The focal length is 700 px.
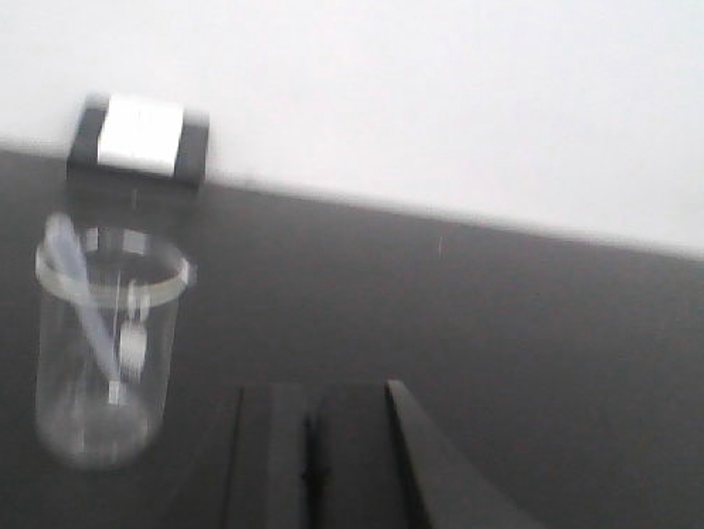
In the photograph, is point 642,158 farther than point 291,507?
Yes

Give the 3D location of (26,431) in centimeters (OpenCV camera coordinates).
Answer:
(-17.4, 9.0, 37.0)

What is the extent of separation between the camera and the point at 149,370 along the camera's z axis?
36.3 cm

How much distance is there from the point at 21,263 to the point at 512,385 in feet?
1.29

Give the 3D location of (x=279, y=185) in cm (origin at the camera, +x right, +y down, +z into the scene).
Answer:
(-9.2, -10.1, 88.4)

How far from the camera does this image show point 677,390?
577 millimetres

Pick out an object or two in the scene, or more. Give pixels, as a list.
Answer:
- transparent chemical (112, 358)

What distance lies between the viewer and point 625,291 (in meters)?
0.78

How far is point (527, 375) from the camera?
54.7cm

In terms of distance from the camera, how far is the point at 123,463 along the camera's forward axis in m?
0.36

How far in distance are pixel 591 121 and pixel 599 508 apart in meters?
0.61

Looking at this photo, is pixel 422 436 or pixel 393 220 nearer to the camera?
pixel 422 436

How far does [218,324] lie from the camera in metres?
0.52

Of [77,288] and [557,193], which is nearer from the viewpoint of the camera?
[77,288]

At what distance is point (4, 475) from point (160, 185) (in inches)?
18.87

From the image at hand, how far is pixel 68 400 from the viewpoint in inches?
13.74

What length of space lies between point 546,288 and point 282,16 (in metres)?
0.42

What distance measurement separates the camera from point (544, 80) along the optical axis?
34.40 inches
